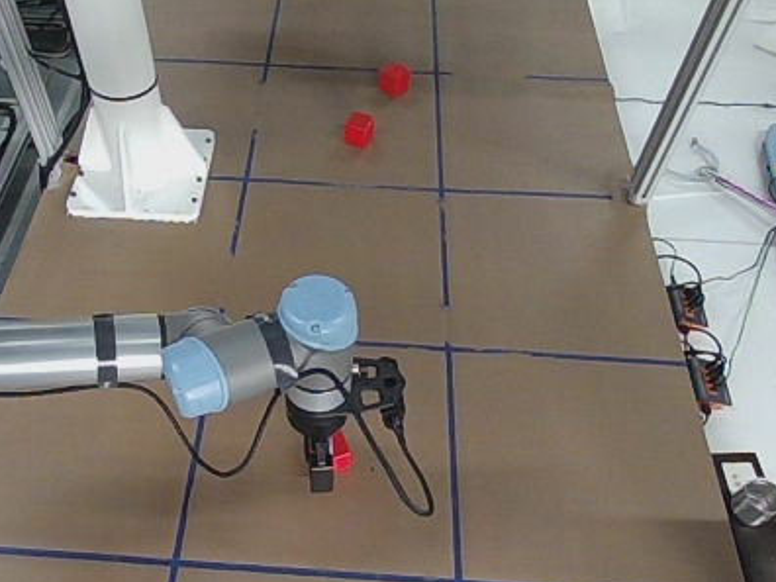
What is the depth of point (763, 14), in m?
2.039
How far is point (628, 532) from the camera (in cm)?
105.2
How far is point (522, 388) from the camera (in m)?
1.193
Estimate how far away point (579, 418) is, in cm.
116.3
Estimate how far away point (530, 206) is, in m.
1.446
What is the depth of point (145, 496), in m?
1.084
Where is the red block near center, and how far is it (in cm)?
(359, 128), 151.8 cm
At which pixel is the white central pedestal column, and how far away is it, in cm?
(136, 161), 137.4 cm
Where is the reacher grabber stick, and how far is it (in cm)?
(710, 171), 164.5 cm
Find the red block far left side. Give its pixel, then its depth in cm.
(394, 77), 162.0 cm
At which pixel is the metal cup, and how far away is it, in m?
(755, 502), 1.086 m
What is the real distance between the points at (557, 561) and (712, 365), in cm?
52.8
